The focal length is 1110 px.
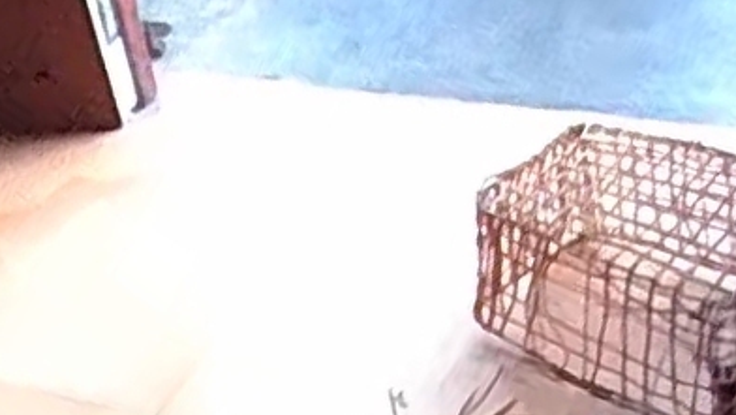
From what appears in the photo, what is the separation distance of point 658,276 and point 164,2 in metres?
1.571

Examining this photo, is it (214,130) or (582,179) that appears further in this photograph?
(214,130)

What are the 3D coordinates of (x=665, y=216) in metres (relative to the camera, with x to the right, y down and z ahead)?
(0.375, 0.012, 1.388)

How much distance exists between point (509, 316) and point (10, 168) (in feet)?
3.456

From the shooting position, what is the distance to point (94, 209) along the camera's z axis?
1.913 metres

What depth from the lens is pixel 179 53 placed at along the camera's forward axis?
87.47 inches

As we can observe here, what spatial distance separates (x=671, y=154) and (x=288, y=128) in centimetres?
74.2

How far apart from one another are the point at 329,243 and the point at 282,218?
159mm

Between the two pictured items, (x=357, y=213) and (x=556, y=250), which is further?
(x=357, y=213)

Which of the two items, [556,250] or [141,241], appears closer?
[556,250]

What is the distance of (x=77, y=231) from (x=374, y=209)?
0.512m

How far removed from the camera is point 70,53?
2071 mm

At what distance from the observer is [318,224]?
1.840m

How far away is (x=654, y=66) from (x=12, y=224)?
46.17 inches

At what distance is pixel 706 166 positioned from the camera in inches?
54.80

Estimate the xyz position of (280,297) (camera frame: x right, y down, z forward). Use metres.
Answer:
(-0.130, 0.134, 1.673)

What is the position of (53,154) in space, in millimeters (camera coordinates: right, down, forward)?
(-580, -97, 2086)

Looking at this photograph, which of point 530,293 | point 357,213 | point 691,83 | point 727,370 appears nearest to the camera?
point 727,370

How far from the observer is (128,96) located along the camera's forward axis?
2.116 metres

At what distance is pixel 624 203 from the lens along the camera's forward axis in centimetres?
141.8

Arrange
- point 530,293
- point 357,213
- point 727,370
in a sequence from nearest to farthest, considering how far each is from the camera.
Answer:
point 727,370 → point 530,293 → point 357,213

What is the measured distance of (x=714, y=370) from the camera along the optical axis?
4.014 feet

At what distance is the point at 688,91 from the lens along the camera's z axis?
2044 mm
